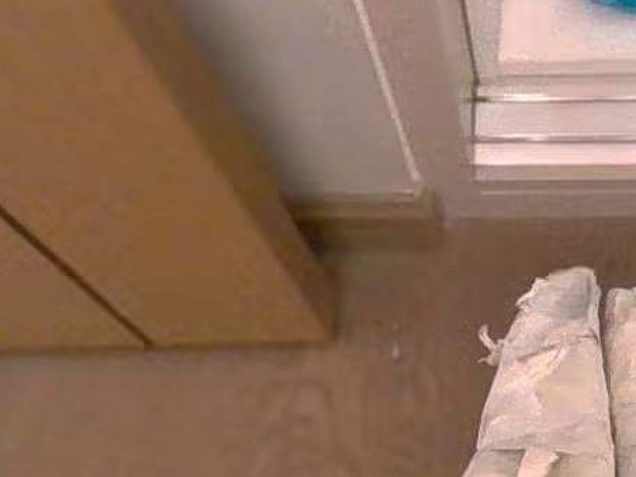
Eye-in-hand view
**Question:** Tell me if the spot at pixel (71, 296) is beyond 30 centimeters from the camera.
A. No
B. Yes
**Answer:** B

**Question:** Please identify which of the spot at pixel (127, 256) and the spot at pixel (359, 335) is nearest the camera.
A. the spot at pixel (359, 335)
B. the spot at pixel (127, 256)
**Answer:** B

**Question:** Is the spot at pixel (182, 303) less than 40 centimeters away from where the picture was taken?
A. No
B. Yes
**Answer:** A

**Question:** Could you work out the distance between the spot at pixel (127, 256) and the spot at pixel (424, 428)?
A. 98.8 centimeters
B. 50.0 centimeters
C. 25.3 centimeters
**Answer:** C

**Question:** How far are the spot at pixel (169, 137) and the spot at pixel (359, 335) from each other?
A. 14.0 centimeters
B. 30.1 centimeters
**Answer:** B

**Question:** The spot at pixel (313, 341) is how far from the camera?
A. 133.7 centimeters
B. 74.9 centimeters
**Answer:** B

